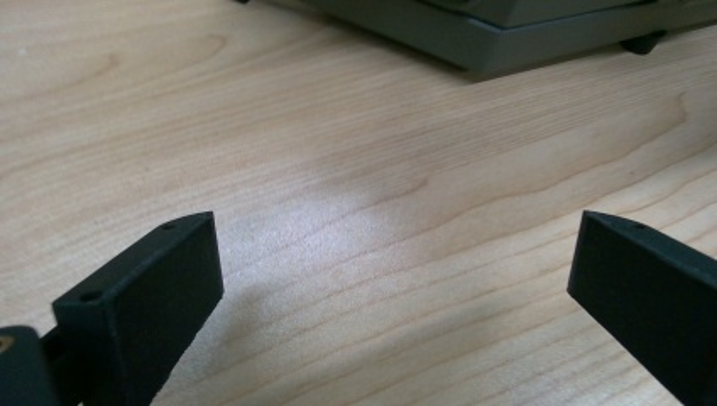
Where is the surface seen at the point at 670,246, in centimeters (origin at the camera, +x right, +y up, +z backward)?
(6.1, -0.8, -7.2)

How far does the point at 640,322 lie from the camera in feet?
0.244

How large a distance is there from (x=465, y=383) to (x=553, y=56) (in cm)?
16.9

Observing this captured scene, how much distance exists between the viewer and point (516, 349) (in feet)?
0.425

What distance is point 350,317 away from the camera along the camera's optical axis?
0.129 m

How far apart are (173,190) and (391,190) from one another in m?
0.087

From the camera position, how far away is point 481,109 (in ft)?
0.595

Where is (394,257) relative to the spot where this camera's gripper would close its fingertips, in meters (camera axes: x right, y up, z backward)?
(0.004, -0.013, -0.027)

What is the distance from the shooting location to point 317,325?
0.126 meters

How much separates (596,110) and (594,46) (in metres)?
0.040

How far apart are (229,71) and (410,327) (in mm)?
141

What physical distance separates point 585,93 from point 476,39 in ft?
0.238

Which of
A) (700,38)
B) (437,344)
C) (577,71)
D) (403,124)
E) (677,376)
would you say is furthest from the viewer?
(700,38)

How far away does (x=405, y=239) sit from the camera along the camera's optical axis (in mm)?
145

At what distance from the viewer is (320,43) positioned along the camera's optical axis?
19.1cm

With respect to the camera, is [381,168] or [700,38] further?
[700,38]

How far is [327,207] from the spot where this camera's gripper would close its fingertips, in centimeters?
4.1

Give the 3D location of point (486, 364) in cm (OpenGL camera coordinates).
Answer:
(4.4, -5.6, -12.6)

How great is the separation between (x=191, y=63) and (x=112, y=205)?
79 millimetres

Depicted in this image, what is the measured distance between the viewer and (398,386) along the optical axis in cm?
12.0

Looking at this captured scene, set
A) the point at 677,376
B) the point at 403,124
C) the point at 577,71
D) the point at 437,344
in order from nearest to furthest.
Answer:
1. the point at 677,376
2. the point at 437,344
3. the point at 403,124
4. the point at 577,71

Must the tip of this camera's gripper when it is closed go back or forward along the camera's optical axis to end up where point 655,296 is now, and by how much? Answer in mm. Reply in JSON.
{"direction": "back", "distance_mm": 43}

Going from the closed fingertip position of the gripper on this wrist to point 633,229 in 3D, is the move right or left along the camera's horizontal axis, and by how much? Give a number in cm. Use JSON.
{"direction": "right", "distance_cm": 5.0}

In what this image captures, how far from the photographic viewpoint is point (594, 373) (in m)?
0.128

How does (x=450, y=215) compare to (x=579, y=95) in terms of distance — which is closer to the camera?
(x=450, y=215)

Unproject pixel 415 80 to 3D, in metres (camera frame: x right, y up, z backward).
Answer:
(0.029, 0.062, -0.186)

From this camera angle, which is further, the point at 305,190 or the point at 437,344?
the point at 305,190
